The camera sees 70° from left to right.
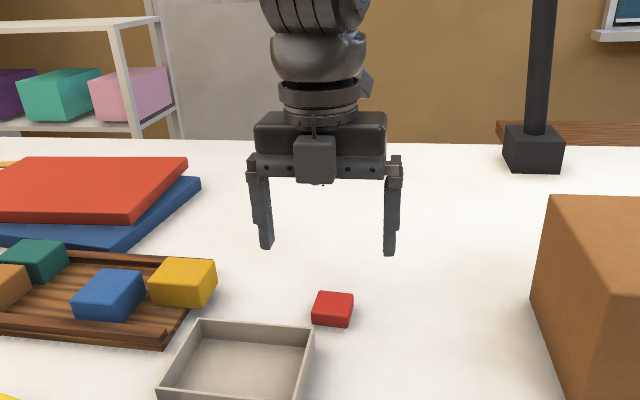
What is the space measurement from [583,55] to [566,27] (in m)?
0.17

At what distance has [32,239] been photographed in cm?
58.8

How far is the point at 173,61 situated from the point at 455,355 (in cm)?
255.8

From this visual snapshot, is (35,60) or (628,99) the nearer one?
(628,99)

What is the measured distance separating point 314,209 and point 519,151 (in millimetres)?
376

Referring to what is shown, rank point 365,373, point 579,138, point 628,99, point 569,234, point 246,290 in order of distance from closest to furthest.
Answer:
1. point 569,234
2. point 365,373
3. point 246,290
4. point 579,138
5. point 628,99

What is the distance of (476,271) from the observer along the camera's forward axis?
55.9 cm

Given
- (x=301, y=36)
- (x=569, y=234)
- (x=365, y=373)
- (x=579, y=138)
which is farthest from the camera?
(x=579, y=138)

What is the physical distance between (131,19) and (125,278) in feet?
4.18

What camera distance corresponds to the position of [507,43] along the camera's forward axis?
2.34 m

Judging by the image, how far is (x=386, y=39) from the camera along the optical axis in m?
2.43

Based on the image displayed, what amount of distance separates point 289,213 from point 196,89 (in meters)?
2.15

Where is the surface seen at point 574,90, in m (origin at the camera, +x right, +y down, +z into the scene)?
(1.321, -0.569, 2.387)

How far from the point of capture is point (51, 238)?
0.63 meters

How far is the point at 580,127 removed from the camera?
5.935 feet

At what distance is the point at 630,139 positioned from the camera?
1664 mm

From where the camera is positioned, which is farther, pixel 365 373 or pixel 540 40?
pixel 540 40

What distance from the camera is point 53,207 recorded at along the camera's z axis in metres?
0.66

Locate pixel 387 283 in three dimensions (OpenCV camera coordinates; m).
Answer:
(0.080, 0.099, 0.545)

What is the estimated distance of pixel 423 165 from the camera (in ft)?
2.85

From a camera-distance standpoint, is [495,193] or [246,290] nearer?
[246,290]

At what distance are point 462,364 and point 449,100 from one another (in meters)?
2.28

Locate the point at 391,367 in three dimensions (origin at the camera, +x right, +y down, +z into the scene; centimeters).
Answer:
(6.7, 15.6, 42.9)
